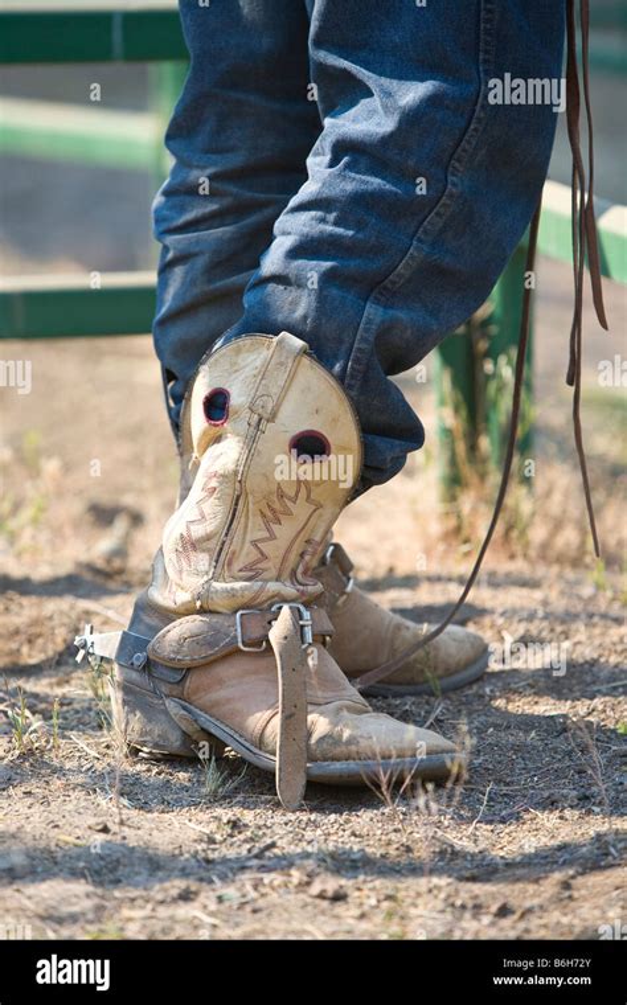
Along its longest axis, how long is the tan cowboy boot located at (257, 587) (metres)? 0.4
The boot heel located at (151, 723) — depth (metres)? 1.7
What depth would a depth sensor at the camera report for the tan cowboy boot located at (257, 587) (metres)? 1.6
